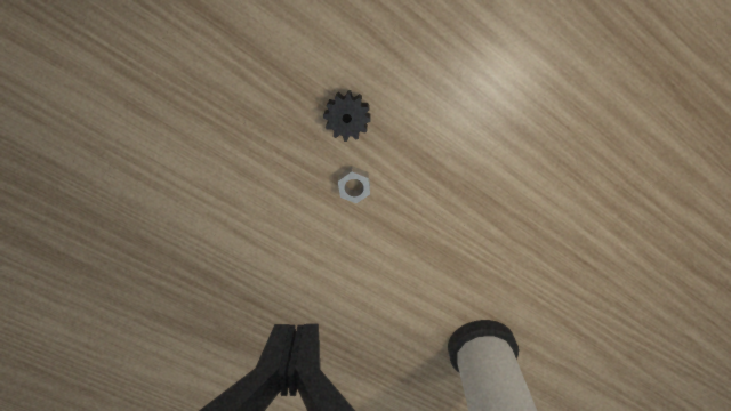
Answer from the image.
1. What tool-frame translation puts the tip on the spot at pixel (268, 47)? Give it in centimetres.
left: 6.7, up: 6.4 and forward: 30.4
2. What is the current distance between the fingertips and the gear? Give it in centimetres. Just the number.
28.4
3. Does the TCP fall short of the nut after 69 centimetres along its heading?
no
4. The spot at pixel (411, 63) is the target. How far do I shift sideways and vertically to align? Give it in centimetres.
right: 6.8 and up: 5.0
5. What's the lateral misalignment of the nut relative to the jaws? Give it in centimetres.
right: 0.9
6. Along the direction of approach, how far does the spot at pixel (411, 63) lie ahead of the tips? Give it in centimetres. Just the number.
30.2
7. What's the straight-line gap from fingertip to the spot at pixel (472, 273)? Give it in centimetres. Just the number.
39.1
